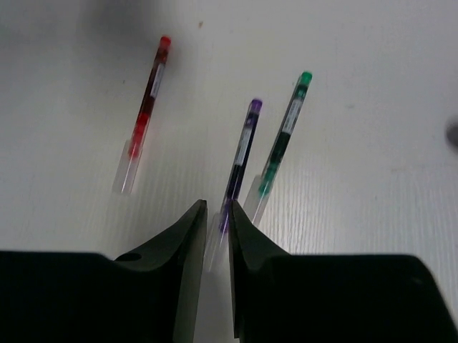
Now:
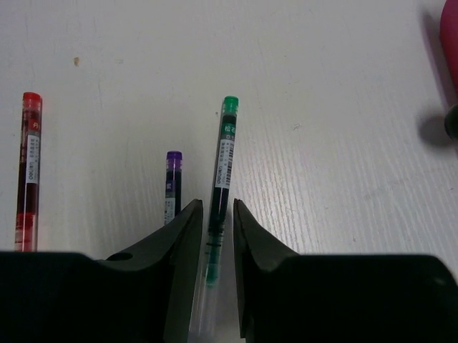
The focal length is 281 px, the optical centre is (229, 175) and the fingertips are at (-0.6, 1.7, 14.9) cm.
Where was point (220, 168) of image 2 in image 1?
[288, 119]
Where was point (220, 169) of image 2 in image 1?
[288, 120]
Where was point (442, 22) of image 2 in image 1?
out of view
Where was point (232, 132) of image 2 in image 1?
[303, 96]
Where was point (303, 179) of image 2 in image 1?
[345, 148]
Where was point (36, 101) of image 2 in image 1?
[168, 43]
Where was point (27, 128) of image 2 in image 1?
[159, 59]
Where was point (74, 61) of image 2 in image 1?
[199, 24]
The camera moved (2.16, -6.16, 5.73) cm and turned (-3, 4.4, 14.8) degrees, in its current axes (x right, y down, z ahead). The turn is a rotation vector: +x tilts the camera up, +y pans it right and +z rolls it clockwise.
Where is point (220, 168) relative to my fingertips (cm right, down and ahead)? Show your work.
In image 1: (288, 119)
Lens distortion: small
Corrected for the turn = (288, 119) rotated by (3, -4.4, -14.8) degrees = (249, 94)
Disparity in y = 94 - 168 = -74 px
Pixels from centre = 94 - 175 = -81 px
Depth = (focal length * move down - pixels from centre * move ahead) / disparity = (281 * (-6.16) - (-81) * 5.73) / (-74) = (-1730.96 - (-464.13)) / (-74) = -1266.83 / (-74) = 17.1 cm
Right of the camera = (x - centre x) * depth / focal length = (220 - 229) * 17.1 / 281 = -0.5 cm
Down from the camera = (y - centre y) * depth / focal length = (168 - 175) * 17.1 / 281 = -0.4 cm
From the fingertips = (right, down, depth) - fingertips = (-0.5, -0.4, 17.1) - (-0.6, 1.7, 14.9) = (0.1, -2.1, 2.2) cm
Is that point where the fingertips would close? no
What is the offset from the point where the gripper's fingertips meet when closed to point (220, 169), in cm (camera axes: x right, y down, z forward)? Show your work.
In image 1: (288, 120)
Lens distortion: small
Corrected for the turn = (288, 120) rotated by (3, -4.4, -14.8) degrees = (249, 95)
Disparity in y = 95 - 169 = -74 px
Pixels from centre = 95 - 175 = -80 px
Depth = (focal length * move down - pixels from centre * move ahead) / disparity = (281 * (-6.16) - (-80) * 5.73) / (-74) = (-1730.96 - (-458.4)) / (-74) = -1272.56 / (-74) = 17.2 cm
Right of the camera = (x - centre x) * depth / focal length = (220 - 229) * 17.2 / 281 = -0.6 cm
Down from the camera = (y - centre y) * depth / focal length = (169 - 175) * 17.2 / 281 = -0.4 cm
From the fingertips = (right, down, depth) - fingertips = (-0.6, -0.4, 17.2) - (-0.6, 1.7, 14.9) = (0.0, -2.1, 2.3) cm
Is that point where the fingertips would close? no
